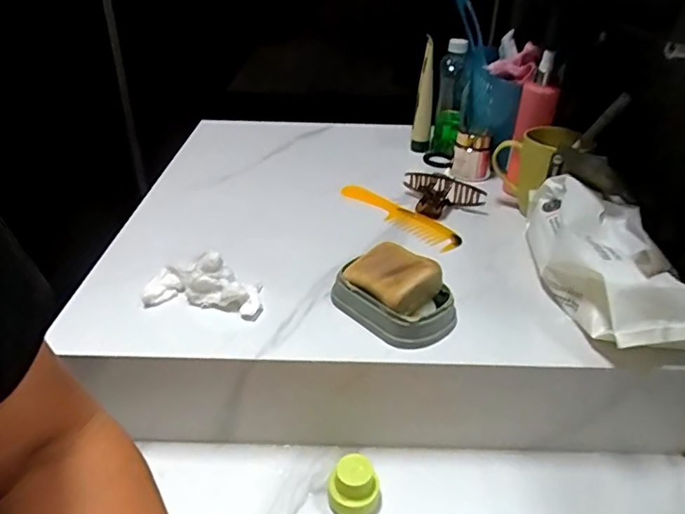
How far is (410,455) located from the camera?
0.546m

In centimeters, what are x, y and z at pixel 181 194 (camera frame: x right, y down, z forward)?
(-31.1, -12.0, 102.5)

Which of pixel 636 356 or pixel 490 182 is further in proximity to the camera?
pixel 490 182

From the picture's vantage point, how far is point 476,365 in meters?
0.490

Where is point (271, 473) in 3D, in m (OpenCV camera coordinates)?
(-0.069, 0.209, 0.514)

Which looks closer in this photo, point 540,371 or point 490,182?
point 540,371

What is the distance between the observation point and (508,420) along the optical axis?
1.735 feet

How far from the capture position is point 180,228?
101.0 centimetres

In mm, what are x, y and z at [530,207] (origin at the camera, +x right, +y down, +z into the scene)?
(246, -65, 696)

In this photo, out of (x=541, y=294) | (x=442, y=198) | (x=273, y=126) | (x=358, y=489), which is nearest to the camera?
(x=358, y=489)

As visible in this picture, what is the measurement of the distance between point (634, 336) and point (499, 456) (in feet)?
0.589

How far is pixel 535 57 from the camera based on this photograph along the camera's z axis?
28.10 inches

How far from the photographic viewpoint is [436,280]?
0.513m

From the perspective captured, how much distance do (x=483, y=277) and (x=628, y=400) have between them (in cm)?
19.3

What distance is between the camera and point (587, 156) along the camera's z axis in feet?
1.908

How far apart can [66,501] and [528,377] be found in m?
0.381

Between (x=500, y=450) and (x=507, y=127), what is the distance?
44.0cm

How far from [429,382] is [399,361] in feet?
0.131

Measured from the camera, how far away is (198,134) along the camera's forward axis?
1.030 meters

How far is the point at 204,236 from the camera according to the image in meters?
1.003

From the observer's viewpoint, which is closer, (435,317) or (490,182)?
(435,317)

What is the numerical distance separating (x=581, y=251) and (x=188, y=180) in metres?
0.751

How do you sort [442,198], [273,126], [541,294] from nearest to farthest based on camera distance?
[541,294], [442,198], [273,126]
